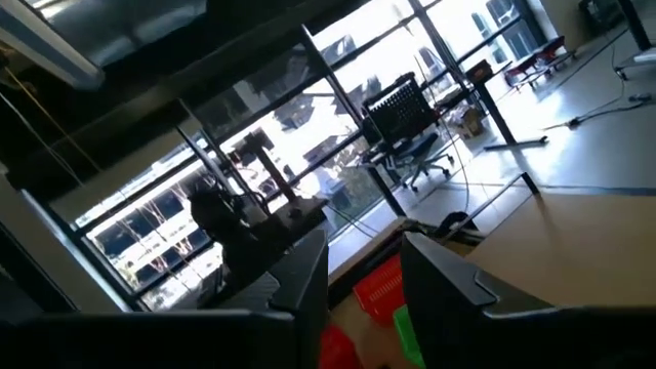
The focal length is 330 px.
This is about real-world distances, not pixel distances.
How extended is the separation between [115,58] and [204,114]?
887mm

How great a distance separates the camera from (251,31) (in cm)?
341.1

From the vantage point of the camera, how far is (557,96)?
3.627m

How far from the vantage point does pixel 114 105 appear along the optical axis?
3078 mm

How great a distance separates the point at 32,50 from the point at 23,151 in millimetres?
1590

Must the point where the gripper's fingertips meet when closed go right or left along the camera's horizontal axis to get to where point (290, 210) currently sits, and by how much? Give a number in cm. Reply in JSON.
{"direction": "left", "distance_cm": 18.8}

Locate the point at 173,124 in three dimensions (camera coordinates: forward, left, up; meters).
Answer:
(3.321, 1.605, 0.613)

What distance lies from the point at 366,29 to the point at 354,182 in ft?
5.788

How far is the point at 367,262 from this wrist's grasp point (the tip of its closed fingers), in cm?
79.5

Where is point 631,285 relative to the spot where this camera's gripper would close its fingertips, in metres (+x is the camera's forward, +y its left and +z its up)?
(0.140, -0.215, -0.057)

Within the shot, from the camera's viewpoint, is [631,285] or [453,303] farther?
[631,285]

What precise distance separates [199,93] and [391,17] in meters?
2.320

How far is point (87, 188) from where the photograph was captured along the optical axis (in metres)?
3.105

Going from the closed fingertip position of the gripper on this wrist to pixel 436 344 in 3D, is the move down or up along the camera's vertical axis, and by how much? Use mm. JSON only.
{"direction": "down", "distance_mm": 19}

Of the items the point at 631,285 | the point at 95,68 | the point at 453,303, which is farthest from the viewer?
the point at 95,68

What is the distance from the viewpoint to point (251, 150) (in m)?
3.619

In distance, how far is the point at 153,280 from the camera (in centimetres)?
330.4

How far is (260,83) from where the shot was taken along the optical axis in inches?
141.35

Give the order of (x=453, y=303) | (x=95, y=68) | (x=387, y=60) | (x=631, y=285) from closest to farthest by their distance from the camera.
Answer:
(x=453, y=303) < (x=631, y=285) < (x=95, y=68) < (x=387, y=60)

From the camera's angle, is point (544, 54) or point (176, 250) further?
point (544, 54)

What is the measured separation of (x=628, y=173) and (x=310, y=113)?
2776 mm

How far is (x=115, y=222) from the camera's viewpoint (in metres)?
3.190

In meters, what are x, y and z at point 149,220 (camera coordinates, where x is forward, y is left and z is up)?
(3.275, 1.829, -0.348)

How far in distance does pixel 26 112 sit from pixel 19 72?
333 millimetres

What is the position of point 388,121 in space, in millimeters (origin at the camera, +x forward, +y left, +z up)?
(2606, -431, 502)

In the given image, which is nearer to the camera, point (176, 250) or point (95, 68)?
point (95, 68)

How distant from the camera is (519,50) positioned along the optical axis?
4.154m
